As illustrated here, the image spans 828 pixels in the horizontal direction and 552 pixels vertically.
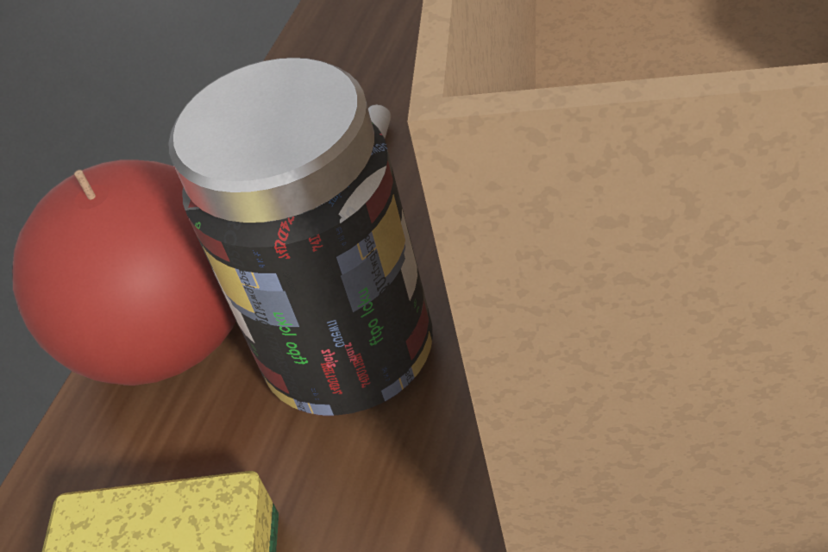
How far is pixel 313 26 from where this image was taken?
1.629ft

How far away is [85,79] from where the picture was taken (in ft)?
7.033

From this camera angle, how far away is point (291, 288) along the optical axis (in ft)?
0.940

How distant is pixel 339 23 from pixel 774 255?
0.350 metres

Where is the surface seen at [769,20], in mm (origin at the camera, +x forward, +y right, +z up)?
(433, 150, 107)

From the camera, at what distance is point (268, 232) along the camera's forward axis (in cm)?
27.4

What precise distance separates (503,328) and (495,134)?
0.049 m

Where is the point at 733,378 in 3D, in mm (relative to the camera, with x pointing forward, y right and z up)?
(207, 64, -21)

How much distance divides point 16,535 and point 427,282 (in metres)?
0.160

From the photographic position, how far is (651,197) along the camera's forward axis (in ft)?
0.564

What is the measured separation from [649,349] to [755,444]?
0.042 meters

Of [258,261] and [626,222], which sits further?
[258,261]

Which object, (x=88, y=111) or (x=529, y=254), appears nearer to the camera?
(x=529, y=254)

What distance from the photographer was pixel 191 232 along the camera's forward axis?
0.324 m

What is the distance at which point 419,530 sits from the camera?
306 mm

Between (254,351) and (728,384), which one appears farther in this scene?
(254,351)

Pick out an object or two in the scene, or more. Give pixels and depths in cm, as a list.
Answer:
- jar (305, 232): 27.4 cm

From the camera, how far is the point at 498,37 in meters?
0.271
